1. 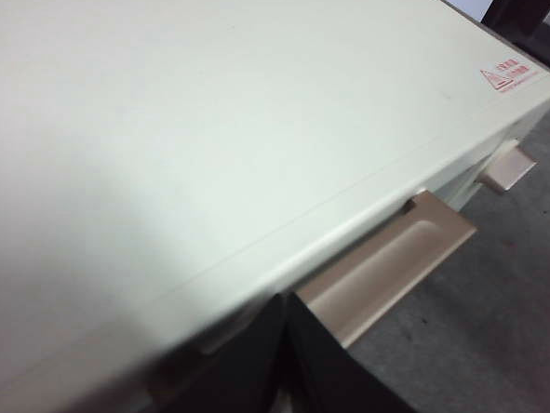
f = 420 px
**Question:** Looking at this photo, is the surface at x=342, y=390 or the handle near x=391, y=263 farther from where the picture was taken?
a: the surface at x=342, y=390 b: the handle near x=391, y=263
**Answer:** b

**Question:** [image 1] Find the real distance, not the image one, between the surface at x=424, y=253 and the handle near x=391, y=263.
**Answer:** 1.6 cm

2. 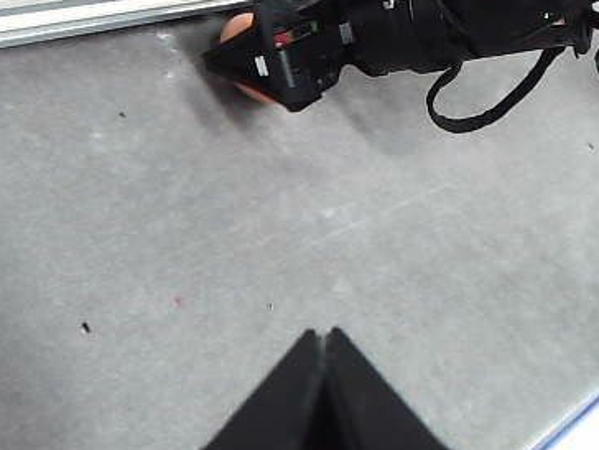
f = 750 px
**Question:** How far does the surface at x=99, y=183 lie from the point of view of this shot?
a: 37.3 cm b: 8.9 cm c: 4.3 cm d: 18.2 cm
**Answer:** a

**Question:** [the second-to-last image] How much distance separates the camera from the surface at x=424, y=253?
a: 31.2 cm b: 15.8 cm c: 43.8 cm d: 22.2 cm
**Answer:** b

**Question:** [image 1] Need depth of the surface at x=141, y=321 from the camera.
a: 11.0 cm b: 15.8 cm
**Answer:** a

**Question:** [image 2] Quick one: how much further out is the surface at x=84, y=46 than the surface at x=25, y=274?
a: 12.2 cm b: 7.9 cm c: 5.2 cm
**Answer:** b

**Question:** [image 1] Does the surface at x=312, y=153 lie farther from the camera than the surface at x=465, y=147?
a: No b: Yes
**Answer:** a

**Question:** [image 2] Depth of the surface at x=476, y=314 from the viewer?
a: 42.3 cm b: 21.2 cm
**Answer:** a

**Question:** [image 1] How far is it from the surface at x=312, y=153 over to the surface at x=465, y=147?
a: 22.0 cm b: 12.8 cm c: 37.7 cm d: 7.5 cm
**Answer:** d

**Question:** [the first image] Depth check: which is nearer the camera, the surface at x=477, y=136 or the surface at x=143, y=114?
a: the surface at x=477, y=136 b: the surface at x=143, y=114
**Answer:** b

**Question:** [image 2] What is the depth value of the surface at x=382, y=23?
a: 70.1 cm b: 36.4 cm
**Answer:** b

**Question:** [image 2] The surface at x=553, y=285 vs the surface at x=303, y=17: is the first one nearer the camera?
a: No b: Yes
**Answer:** a

